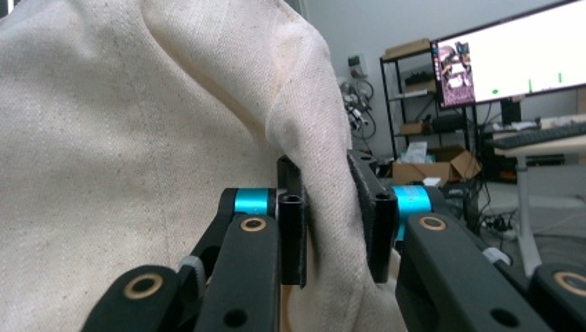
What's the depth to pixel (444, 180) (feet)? 7.7
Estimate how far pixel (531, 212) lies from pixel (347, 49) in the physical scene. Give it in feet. 7.9
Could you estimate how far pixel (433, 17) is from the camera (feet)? 9.1
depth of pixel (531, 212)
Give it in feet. 6.5
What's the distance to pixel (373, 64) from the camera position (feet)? 10.8
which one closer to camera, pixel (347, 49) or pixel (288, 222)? pixel (288, 222)
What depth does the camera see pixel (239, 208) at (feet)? 0.3
